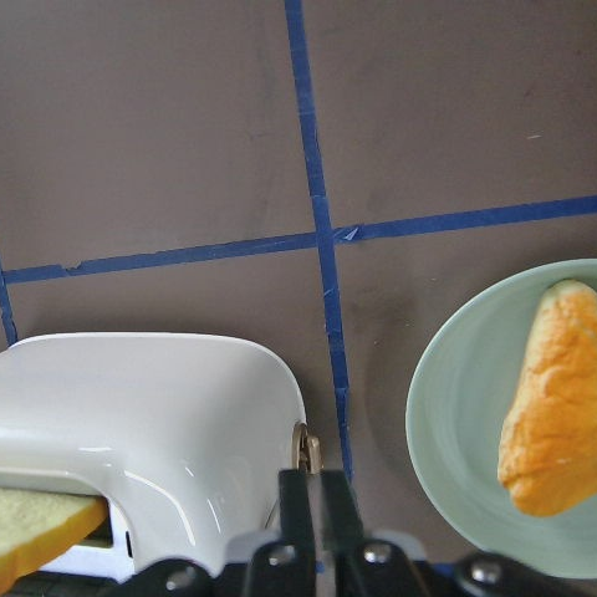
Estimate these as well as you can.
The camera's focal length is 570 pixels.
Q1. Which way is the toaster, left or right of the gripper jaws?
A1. left

